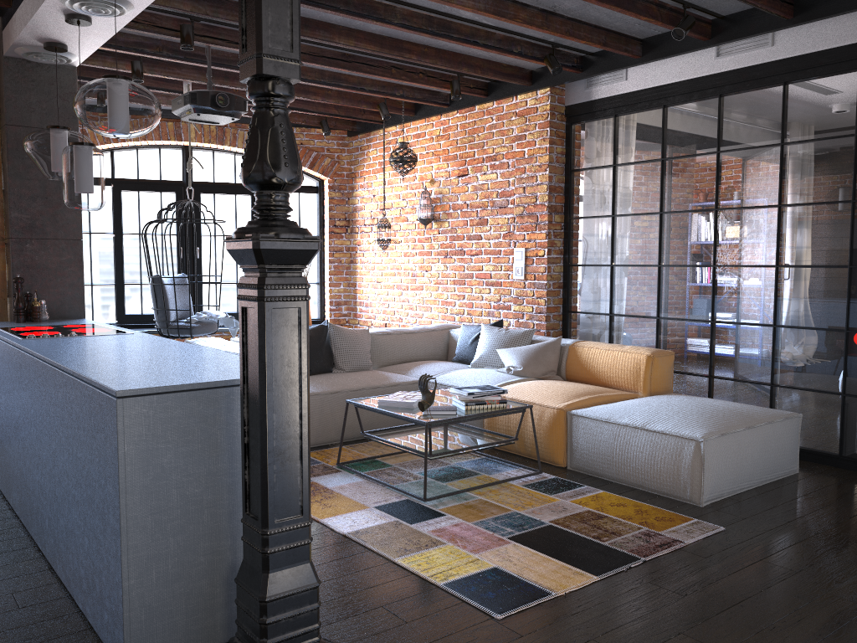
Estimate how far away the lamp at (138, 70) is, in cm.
544.1
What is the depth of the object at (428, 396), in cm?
382.1
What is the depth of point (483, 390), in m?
4.14
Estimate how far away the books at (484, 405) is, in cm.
414.8
